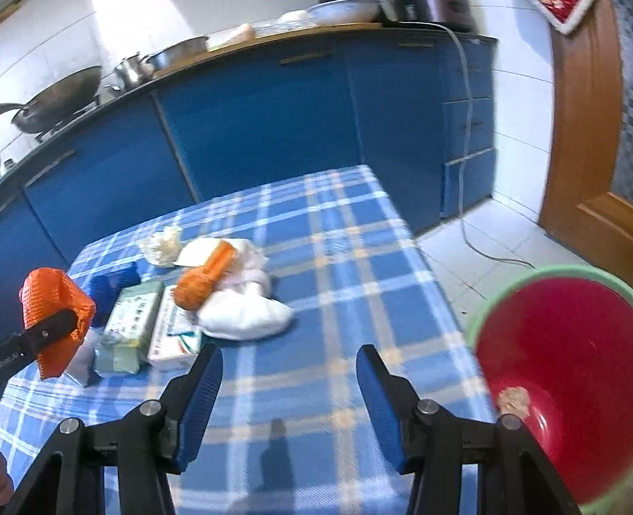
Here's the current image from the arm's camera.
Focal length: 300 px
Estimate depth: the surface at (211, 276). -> 21.9 centimetres
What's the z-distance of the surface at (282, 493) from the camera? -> 12.8 centimetres
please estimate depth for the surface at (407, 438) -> 6.6 centimetres
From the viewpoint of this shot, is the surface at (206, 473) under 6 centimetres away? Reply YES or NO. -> NO
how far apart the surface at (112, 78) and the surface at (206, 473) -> 118.6 centimetres
